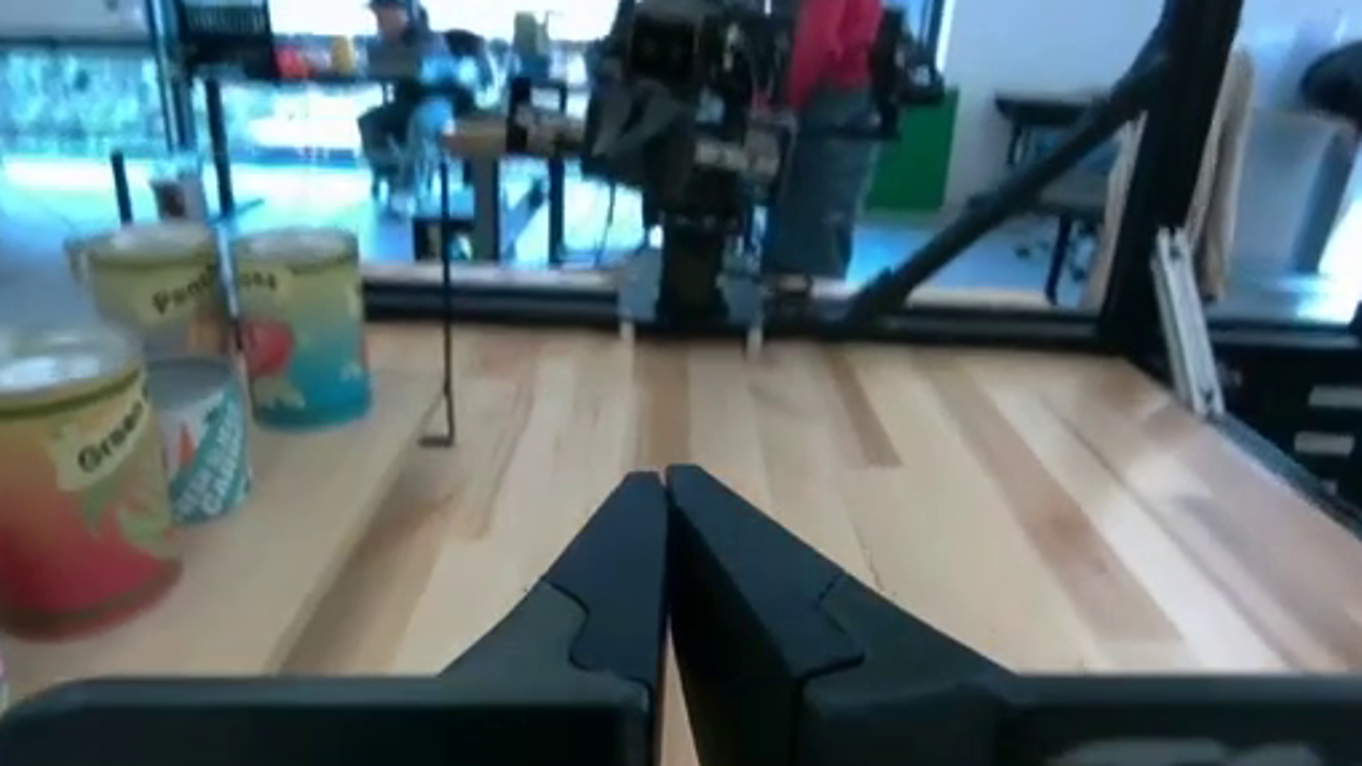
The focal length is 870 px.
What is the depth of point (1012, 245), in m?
3.721
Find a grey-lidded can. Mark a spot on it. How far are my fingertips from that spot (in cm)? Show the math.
Where the fingertips would meet: pixel (658, 504), depth ~ 11.0 cm
Grey-lidded can: pixel (191, 384), depth ~ 39.9 cm
Forward = object depth - fingertip depth = 39.9 - 11.0 = 28.9 cm
Right of the fingertips ~ -18.9 cm
Down from the fingertips ~ -0.5 cm
Straight-line distance = sqrt(forward**2 + right**2 + down**2) = sqrt(28.9**2 + (-18.9)**2 + (-0.5)**2) = 34.5 cm
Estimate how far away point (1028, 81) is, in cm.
405.5
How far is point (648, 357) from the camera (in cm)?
70.5
